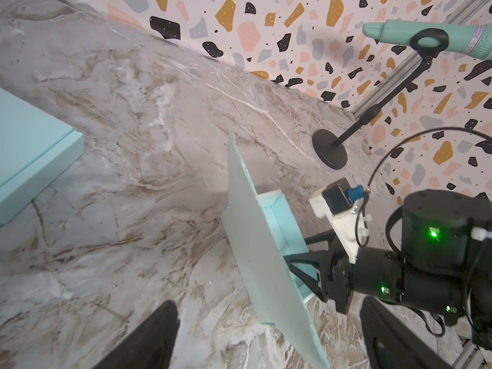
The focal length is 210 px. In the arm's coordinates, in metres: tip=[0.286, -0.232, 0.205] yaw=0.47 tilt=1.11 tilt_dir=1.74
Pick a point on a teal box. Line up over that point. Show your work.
Teal box: pixel (29, 146)
Going straight down, the gripper lands at: (178, 328)
Error right in the picture ≈ -0.175 m
Error up in the picture ≈ 0.139 m
Picture right, in the arm's axes = (cos(yaw), sin(yaw)) = (cos(0.47), sin(0.47)) = (0.892, 0.453)
Picture up, in the arm's axes = (-sin(yaw), cos(yaw)) = (-0.453, 0.892)
Move = error right × picture right + error up × picture up = -0.175 × (0.892, 0.453) + 0.139 × (-0.453, 0.892) = (-0.219, 0.045) m
Goal = tip + move = (0.286, -0.232) + (-0.219, 0.045) = (0.067, -0.187) m
Distance to move = √((-0.219)² + 0.045²) = 0.224 m
Lined up before moving (within 0.02 m)? 0.224 ≥ 0.02, so no
